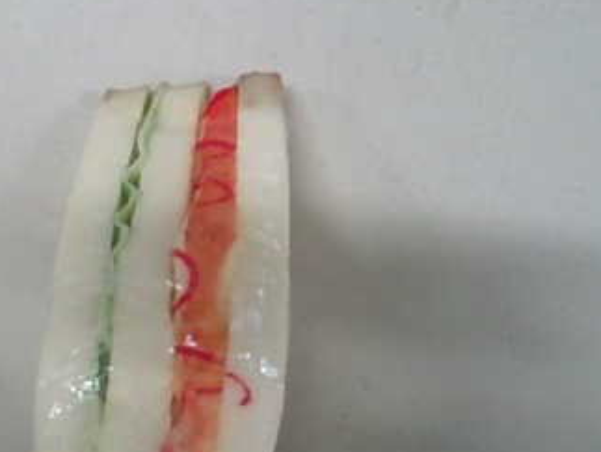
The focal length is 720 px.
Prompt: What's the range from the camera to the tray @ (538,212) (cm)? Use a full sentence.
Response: The depth of the tray @ (538,212) is 20.6 centimetres.

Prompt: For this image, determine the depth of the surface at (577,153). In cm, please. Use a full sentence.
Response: From where the picture was taken, the surface at (577,153) is about 20.4 centimetres away.

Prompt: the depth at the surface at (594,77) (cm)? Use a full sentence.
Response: The camera sees the surface at (594,77) at a depth of 20.0 centimetres.

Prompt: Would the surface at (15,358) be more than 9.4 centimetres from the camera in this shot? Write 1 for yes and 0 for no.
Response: 1

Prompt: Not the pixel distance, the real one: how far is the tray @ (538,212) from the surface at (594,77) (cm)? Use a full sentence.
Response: From the tray @ (538,212) to the surface at (594,77) it is 3.7 centimetres.

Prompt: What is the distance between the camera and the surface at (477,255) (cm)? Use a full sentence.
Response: The estimated depth of the surface at (477,255) from the camera is 20.7 centimetres.

